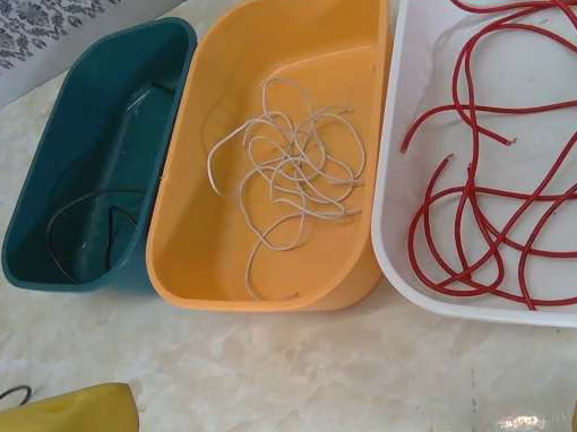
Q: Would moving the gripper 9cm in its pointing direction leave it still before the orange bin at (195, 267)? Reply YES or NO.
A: YES
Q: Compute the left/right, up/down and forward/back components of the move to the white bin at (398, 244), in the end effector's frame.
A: You'd move 2.5cm to the right, 3.9cm down and 15.4cm forward.
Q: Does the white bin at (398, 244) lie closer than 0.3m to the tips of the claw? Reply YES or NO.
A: YES
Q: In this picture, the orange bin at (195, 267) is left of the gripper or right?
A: Going by the photo, left.
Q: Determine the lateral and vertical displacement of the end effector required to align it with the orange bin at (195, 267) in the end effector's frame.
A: Shift 11.5cm to the left and 8.9cm down.
